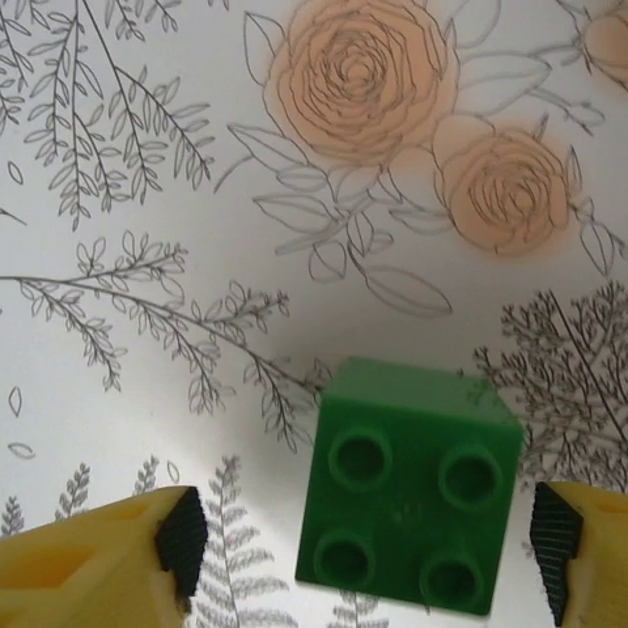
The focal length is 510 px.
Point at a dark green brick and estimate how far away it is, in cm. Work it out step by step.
Position in the image: (416, 450)
Endpoints: (312, 465), (509, 502)
Size in the image = sqrt((509 - 312)^2 + (502 - 465)^2) = 200 px
Real size ≈ 3.0 cm
Depth = focal length * real size / size in the image = 510 * 3.0 / 200 = 7.7 cm
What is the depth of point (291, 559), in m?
0.121
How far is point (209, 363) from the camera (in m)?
0.119
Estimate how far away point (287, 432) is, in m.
0.119
